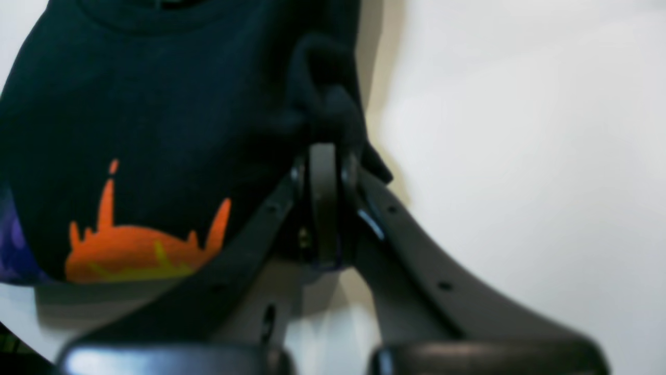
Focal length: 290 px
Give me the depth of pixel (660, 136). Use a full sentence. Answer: Looking through the camera, pixel (660, 136) is about 12.1 cm away.
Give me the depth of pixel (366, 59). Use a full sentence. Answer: Looking through the camera, pixel (366, 59) is about 16.3 cm away.
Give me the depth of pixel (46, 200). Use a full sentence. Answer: Looking through the camera, pixel (46, 200) is about 13.5 cm away.
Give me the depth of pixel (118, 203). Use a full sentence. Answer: Looking through the camera, pixel (118, 203) is about 12.9 cm away.
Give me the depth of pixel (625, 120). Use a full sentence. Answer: Looking through the camera, pixel (625, 120) is about 12.5 cm away.
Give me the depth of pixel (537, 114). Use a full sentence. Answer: Looking through the camera, pixel (537, 114) is about 13.4 cm away.
